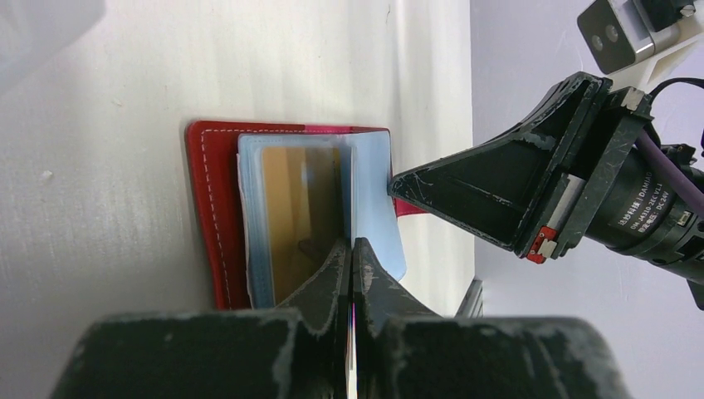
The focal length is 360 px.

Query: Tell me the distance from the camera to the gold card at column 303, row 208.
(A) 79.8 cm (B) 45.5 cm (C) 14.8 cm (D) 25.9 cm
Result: C
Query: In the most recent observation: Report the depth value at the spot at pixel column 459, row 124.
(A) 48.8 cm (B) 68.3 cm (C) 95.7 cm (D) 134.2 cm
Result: A
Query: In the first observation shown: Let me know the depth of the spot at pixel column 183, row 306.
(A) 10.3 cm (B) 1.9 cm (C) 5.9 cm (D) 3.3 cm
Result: A
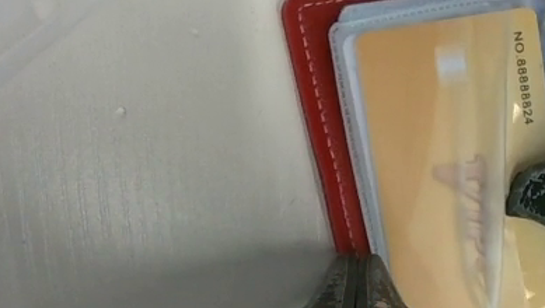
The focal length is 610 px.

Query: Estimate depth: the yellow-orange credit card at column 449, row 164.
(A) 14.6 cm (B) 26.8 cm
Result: A
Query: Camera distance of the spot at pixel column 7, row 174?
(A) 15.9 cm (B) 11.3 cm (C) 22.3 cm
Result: B
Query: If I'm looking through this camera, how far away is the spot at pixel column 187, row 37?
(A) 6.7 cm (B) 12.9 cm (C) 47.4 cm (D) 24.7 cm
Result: B
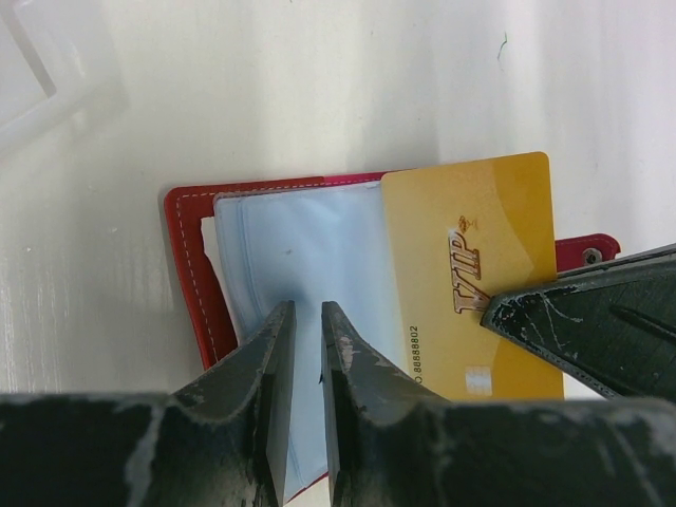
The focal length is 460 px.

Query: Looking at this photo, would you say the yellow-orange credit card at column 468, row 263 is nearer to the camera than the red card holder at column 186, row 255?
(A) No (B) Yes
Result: A
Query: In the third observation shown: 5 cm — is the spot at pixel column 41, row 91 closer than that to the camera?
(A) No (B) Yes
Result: A
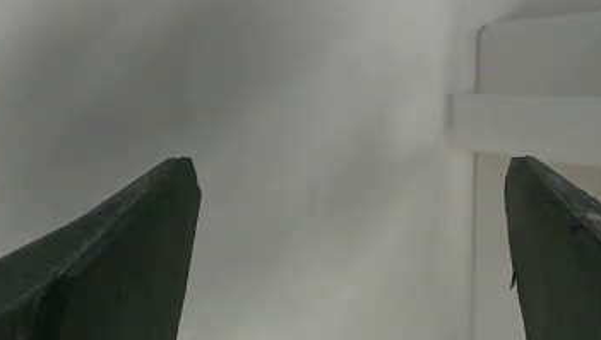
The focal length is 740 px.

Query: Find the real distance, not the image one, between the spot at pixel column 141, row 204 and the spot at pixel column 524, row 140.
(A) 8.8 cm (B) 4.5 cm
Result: A
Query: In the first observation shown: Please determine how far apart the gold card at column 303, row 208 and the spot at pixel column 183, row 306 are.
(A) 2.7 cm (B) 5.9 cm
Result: B
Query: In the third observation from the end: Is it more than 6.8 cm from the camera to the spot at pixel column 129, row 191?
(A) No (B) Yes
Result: B
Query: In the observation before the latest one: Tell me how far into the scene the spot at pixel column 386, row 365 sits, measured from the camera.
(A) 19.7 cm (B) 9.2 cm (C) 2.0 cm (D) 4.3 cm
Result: B
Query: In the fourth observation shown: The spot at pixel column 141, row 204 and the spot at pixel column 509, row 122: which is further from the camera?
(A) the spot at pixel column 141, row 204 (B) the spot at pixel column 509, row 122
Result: B
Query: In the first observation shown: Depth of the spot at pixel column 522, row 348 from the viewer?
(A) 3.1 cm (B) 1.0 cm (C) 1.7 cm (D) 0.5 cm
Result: A
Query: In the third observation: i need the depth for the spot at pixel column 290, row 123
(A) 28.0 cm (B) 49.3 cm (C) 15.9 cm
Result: C
